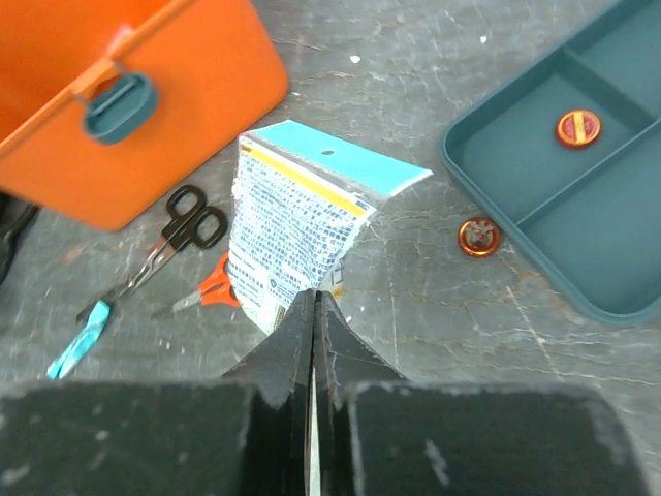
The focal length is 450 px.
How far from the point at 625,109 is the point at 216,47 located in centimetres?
25.7

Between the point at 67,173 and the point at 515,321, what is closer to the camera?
the point at 515,321

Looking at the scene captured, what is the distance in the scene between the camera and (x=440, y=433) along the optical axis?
3.2 centimetres

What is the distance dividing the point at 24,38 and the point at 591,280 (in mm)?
452

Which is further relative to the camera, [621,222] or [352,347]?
[621,222]

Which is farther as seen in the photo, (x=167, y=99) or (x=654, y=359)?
(x=167, y=99)

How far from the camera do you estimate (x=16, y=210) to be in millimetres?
403

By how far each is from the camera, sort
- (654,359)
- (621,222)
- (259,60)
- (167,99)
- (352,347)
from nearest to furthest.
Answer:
(352,347)
(654,359)
(621,222)
(167,99)
(259,60)

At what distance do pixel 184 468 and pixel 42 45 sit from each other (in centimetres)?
44.7

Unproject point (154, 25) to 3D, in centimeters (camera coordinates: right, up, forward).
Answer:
(-10.0, 12.7, 25.0)

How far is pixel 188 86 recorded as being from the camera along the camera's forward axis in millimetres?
292

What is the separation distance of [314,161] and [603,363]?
0.207m

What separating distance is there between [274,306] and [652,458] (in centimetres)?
21.5

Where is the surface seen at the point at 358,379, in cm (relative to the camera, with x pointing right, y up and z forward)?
(0.5, -2.3, 7.8)

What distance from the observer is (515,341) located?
0.265 meters

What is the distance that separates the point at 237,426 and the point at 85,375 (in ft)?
1.202

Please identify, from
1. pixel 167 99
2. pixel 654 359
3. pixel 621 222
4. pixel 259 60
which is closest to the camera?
pixel 654 359

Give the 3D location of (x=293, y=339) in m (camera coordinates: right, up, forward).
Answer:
(-0.008, -0.020, 0.099)

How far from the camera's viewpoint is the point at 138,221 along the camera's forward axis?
371 mm

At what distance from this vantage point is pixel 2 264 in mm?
392

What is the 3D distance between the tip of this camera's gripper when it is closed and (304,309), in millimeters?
27

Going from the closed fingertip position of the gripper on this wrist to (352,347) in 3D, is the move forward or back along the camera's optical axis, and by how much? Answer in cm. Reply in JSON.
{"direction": "back", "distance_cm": 5.5}

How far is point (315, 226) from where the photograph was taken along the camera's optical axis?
0.478ft

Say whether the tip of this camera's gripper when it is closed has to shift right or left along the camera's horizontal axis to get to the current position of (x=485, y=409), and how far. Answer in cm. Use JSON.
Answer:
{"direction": "right", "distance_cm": 1.7}

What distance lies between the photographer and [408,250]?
0.300m

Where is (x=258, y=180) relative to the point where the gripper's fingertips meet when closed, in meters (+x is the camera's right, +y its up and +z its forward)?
(-0.021, 0.042, 0.015)

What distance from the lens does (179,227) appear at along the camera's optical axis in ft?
1.157
